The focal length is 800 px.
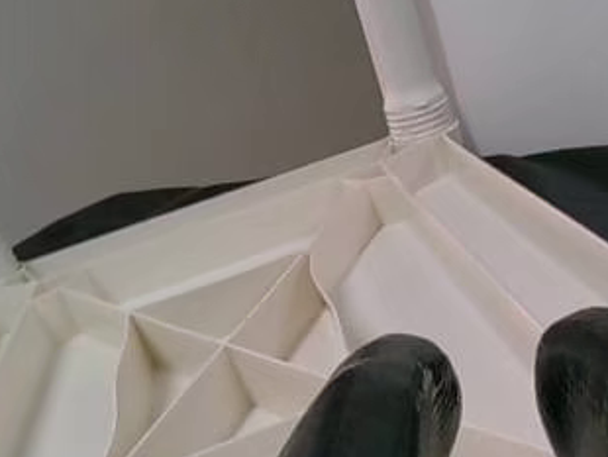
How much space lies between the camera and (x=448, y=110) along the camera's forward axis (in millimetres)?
636

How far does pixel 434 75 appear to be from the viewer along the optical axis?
2.085 ft

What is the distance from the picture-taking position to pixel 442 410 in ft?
0.280

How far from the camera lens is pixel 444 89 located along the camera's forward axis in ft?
2.095

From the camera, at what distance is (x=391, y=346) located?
0.300ft
